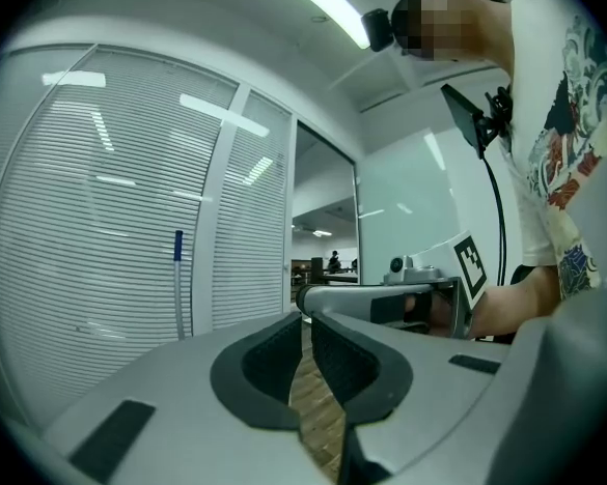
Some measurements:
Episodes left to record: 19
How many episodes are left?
There are 19 episodes left to record.

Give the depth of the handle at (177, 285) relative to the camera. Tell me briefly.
Roughly 23.1 inches from the viewpoint.

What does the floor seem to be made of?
Wood or wood-look planks

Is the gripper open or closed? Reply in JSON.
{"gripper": "closed"}

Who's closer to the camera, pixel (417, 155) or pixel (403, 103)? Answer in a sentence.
The closer one is pixel (417, 155).

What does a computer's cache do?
Stores frequently used data for quick access

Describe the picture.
A wide-angle view past dark gripper jaws shows an office with glass partitions and blinds, an open doorway, and a person in a patterned white shirt on the right beside another device with a black-and-white marker.

